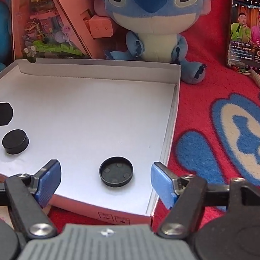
How far does the camera sit from the black round lid at pixel (116, 170) in centimeters? Round it. Reply in plain English.
About 23 cm from the camera.
I need to know which of point (54, 121) and point (6, 165) is farther from the camera. Reply in plain English.
Point (54, 121) lies farther out.
Point (28, 151) is how far from the camera in centimeters? Round it. Reply in plain English.
Around 25 cm.
Say the depth of point (30, 66). In centimeters, please. Round it. Reply in plain English.
38 cm or so.
Distance of the black round lid at pixel (116, 170) relative to point (146, 169) in centimeters? Round it. Reply in plain English.
Just about 3 cm.
